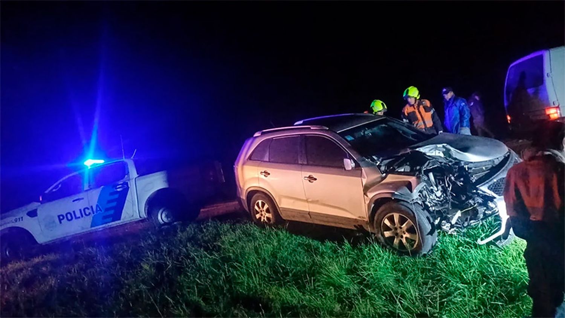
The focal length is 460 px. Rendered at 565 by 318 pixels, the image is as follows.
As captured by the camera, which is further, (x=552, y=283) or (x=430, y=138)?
(x=430, y=138)

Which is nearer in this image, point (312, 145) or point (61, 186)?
point (312, 145)

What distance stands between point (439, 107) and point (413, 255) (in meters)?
13.0

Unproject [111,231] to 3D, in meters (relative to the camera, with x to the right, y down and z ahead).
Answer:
(-3.33, 1.41, 8.95)

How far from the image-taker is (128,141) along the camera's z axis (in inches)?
785

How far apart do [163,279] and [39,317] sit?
4.95 feet

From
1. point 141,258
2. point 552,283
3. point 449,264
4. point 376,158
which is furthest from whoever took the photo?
point 141,258

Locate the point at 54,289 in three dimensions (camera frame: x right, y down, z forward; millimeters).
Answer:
(-2901, 1665, 5848)

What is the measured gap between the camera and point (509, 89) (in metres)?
8.40

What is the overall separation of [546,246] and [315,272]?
2349 millimetres

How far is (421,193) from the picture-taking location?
4.77 metres

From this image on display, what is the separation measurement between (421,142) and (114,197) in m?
5.17

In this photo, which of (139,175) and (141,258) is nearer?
(141,258)

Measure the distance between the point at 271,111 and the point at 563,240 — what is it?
60.5ft

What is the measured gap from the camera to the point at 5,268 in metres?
7.86

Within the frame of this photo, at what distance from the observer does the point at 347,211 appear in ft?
17.6

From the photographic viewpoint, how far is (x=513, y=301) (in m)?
3.73

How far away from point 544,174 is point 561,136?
0.91ft

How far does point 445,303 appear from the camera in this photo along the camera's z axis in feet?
12.7

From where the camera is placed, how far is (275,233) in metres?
6.01

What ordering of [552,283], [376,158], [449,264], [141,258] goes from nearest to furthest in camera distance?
[552,283]
[449,264]
[376,158]
[141,258]

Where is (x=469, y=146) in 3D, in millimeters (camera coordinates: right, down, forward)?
(2138, -140, 5246)

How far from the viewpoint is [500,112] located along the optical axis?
14484 millimetres
